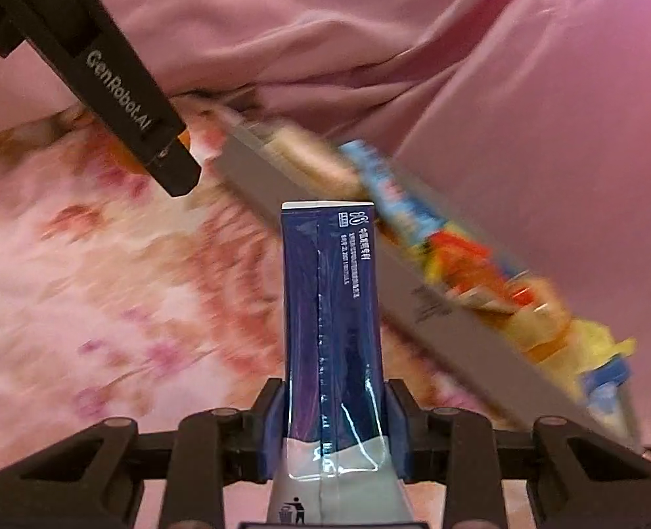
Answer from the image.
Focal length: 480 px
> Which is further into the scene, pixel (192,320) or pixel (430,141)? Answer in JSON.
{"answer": "pixel (430,141)"}
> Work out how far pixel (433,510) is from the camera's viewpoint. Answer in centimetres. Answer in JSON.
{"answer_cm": 24.5}
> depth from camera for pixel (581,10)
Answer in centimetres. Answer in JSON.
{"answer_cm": 40.1}
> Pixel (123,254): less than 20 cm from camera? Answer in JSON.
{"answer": false}
